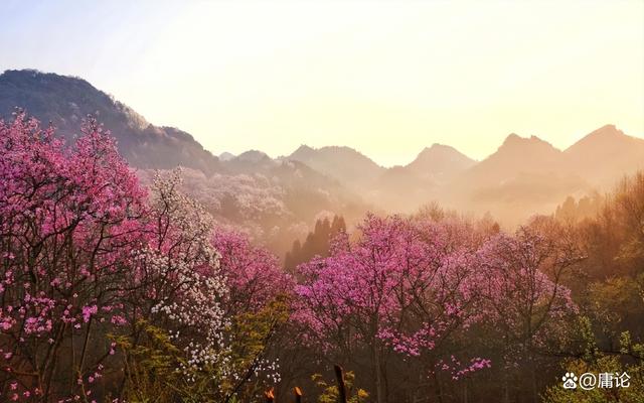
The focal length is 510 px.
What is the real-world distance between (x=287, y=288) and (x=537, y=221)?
39499 millimetres

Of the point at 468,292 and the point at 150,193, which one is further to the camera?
the point at 468,292

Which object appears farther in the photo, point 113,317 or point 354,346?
point 354,346

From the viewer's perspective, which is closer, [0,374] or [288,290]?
[0,374]

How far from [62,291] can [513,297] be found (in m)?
28.0

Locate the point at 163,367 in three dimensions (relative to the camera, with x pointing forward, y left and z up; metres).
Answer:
(11.23, 3.51, -3.67)

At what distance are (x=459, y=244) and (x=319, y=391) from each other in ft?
108

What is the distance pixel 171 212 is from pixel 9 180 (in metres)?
6.58

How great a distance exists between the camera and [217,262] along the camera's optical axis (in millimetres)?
20188

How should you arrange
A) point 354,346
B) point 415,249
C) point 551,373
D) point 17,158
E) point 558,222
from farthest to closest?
point 558,222, point 354,346, point 551,373, point 415,249, point 17,158

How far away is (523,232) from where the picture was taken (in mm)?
34031

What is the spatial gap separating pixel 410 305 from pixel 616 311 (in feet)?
75.4

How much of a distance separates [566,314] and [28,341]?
32.6m

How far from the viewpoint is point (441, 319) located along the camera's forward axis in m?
33.2

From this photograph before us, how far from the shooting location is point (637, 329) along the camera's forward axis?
136 ft

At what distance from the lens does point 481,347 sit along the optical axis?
121 ft

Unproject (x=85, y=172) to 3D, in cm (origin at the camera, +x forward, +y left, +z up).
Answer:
(1884, 881, 107)

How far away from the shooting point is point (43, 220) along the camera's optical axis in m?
19.6

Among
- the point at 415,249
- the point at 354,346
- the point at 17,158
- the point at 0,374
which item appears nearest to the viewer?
the point at 17,158

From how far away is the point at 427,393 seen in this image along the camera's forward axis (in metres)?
38.3

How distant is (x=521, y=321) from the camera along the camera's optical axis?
34.9 m

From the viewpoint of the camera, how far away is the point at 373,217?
30750 mm

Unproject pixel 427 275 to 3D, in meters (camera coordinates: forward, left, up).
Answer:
(34.34, -7.13, -5.01)
